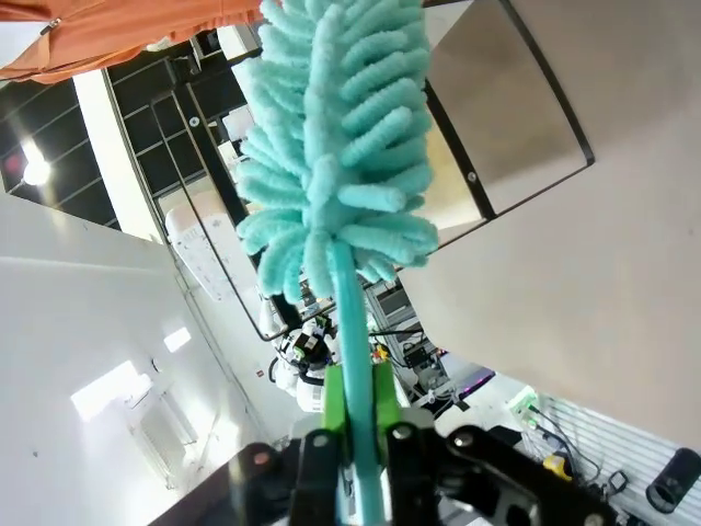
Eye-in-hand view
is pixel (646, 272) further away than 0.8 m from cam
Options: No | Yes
No
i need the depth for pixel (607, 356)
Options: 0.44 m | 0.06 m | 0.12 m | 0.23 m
0.44 m
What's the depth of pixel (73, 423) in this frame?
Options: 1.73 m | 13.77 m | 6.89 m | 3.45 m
1.73 m
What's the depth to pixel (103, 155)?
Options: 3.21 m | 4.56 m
4.56 m
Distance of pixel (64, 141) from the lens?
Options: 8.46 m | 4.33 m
4.33 m
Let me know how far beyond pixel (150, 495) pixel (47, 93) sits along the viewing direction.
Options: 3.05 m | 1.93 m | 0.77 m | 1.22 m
1.93 m
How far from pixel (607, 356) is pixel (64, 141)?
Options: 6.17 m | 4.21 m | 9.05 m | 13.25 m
6.17 m
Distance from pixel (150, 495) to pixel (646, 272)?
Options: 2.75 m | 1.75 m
2.75 m
